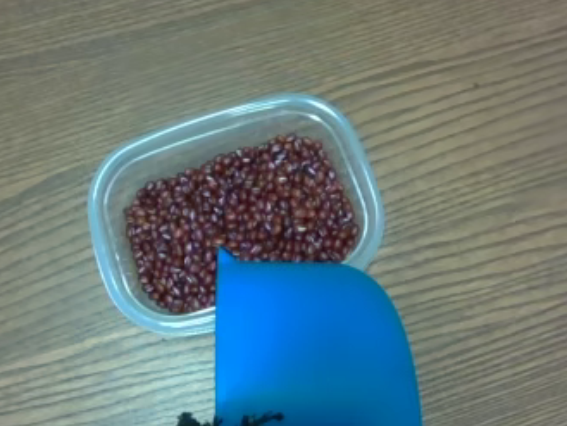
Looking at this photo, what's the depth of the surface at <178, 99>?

0.405 meters

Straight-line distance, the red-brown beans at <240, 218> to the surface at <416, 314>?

0.135 meters

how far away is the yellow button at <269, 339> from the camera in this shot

I'd need a view that shows the yellow button, and this one doesn't.

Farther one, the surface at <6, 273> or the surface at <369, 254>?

The surface at <6, 273>

